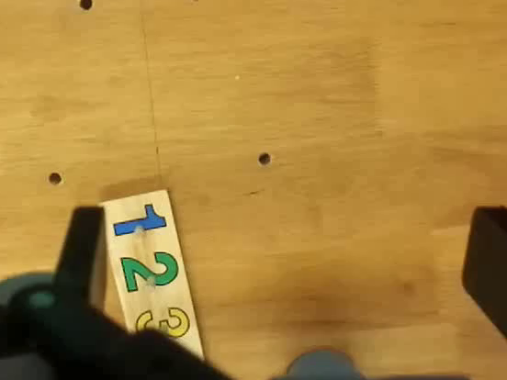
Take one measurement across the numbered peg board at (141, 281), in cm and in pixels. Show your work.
Real size ~ 5.5 cm
Endpoints: (115, 287), (185, 272)
Size in the image = sqrt((185 - 115)**2 + (287 - 272)**2) = 72 px
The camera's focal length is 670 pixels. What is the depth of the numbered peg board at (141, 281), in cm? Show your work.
Depth = focal length * real size / size in the image = 670 * 5.5 / 72 = 51.2 cm
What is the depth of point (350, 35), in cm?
48.8
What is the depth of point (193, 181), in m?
0.508
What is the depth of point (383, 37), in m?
0.487
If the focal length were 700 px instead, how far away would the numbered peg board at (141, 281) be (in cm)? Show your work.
Depth = focal length * real size / size in the image = 700 * 5.5 / 72 = 53.5 cm
